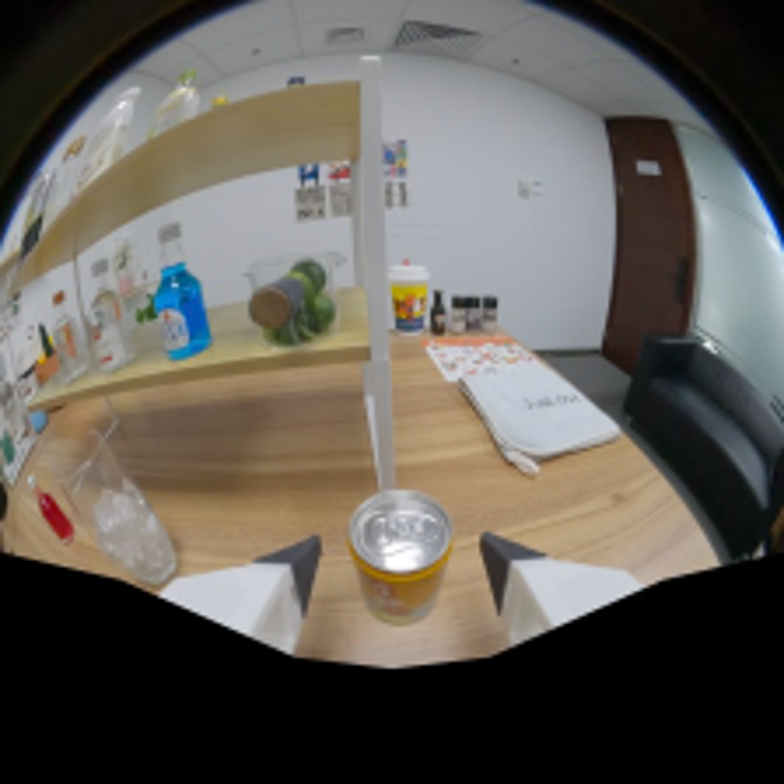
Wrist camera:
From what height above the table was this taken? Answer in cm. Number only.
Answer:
22.7
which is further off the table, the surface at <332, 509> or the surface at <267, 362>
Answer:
surface at <267, 362>
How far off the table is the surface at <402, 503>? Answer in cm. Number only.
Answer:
9.6
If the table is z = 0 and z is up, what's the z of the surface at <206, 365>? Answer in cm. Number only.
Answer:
15.8
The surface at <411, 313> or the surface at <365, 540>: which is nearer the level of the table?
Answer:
surface at <411, 313>
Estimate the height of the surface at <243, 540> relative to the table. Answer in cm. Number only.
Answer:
0.0
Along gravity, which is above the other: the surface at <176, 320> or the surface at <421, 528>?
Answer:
surface at <176, 320>
